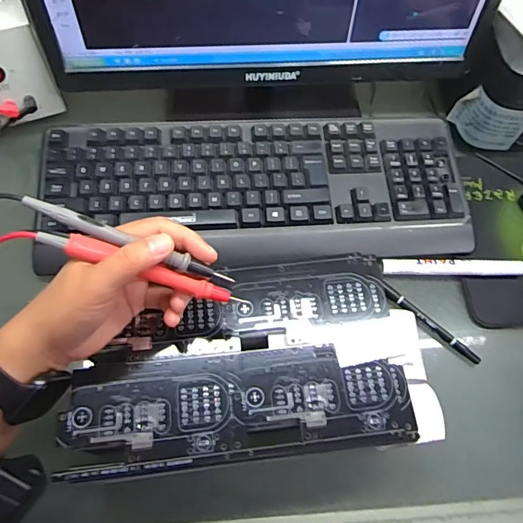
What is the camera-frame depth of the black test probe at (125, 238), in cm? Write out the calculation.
Edges: (21, 198), (234, 282)
Physical size across the view ≈ 15.2 cm
Size in the image = √((234 - 21)² + (282 - 198)²) = 229 px
Focal length ≈ 450 px
Depth = focal length × physical size / size in the image = 450 × 15.2 / 229 = 29.9 cm
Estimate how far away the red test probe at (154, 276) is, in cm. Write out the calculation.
Edges: (37, 232), (248, 303)
Physical size across the view ≈ 14.9 cm
Size in the image = √((248 - 37)² + (303 - 232)²) = 223 px
Depth = focal length × physical size / size in the image = 450 × 14.9 / 223 = 30.1 cm
